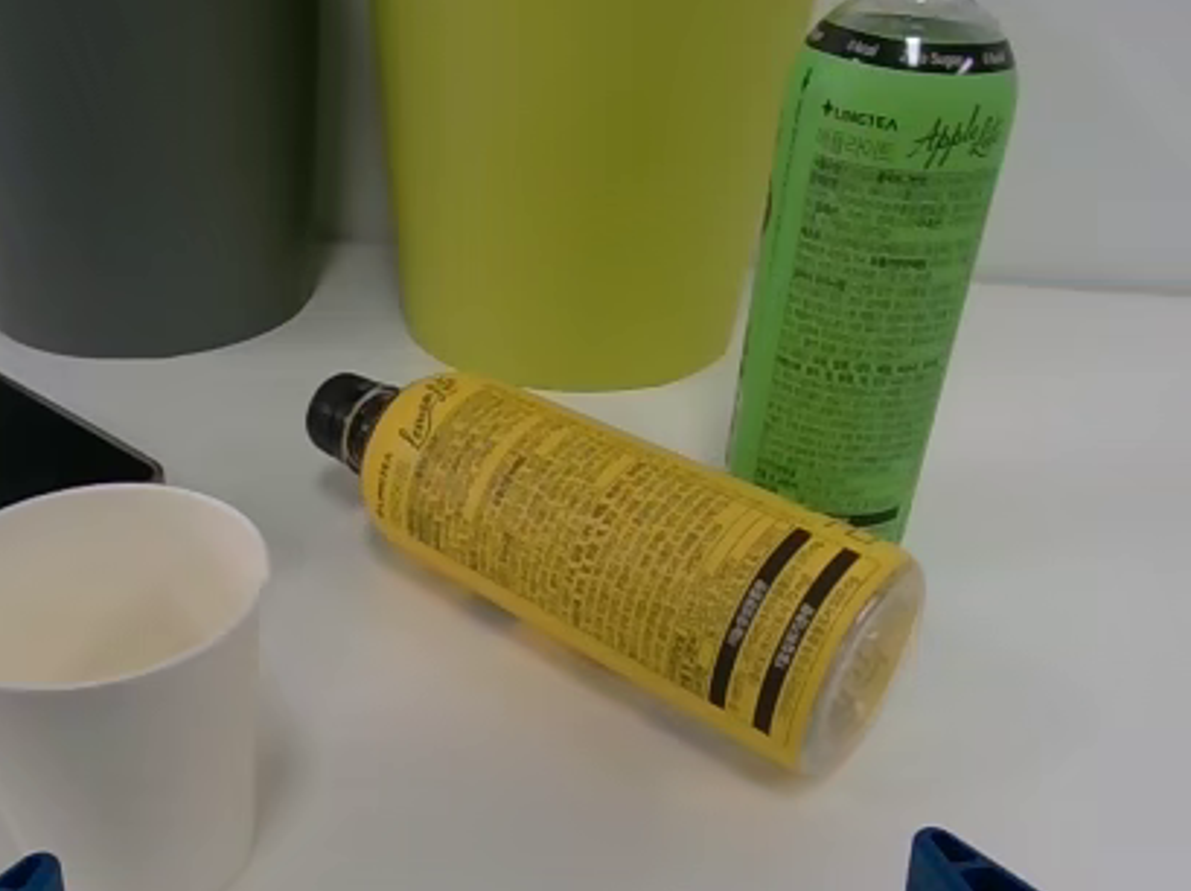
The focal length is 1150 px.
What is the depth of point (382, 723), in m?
0.321
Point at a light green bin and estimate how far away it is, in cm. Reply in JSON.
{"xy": [583, 62], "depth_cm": 41.0}
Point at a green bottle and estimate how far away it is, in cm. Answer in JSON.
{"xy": [880, 254], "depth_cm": 31.5}
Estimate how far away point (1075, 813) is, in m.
0.301
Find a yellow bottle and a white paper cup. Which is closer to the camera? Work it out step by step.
Yellow bottle: at (624, 557), depth ~ 29.6 cm
White paper cup: at (100, 703), depth ~ 21.0 cm
Compare the depths: 21.0 < 29.6
Answer: white paper cup
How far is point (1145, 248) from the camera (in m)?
0.606
